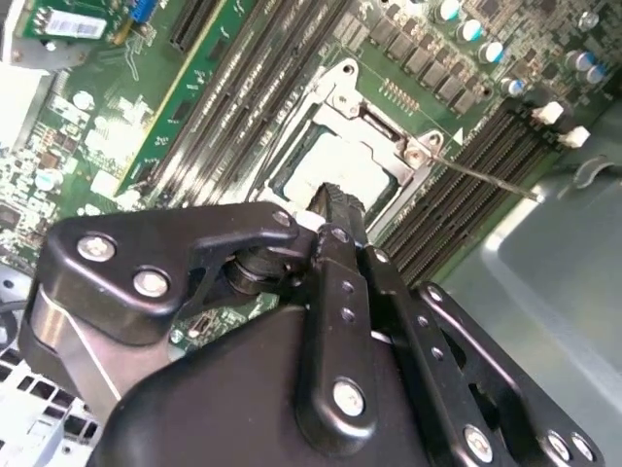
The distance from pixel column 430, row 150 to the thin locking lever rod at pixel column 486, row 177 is 3.5 cm.
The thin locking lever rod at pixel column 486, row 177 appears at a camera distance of 20.2 cm.
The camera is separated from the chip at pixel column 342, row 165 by 19.0 cm.
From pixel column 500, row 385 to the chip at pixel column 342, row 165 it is 12.2 cm.
